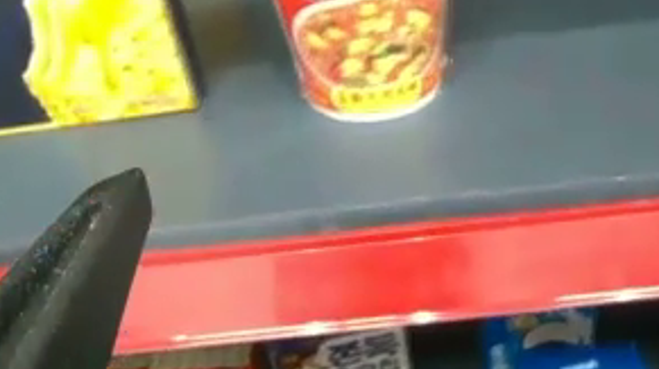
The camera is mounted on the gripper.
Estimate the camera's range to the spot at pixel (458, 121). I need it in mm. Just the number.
315
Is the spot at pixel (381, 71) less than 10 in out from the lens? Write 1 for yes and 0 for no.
0
